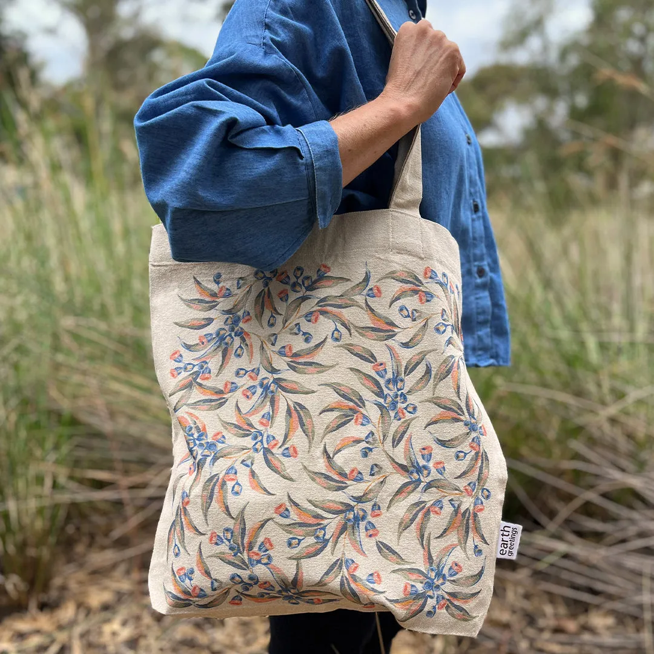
Now find how far the spot at pixel [235, 321] is from the shirt cuff at [321, 169].
~0.23 metres.
Please determine how far apart the spot at pixel [326, 472] and the spot at pixel [447, 315] are.
~0.24 metres.
Work out how far the shirt cuff is from the camera's viewpoint.
~1.19 metres.
How much distance separates the camera from the spot at pixel [235, 321]?
~1.31 metres.
Find the depth of the spot at pixel [326, 472].
~1.26 metres.
